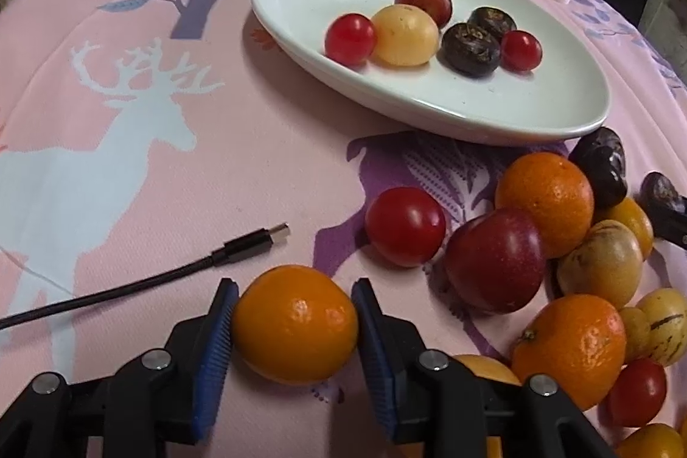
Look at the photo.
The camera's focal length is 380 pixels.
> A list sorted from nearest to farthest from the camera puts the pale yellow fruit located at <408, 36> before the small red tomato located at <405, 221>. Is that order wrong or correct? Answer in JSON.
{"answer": "wrong"}
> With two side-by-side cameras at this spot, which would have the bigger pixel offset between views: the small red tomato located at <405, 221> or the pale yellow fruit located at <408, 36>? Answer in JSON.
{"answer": "the small red tomato"}
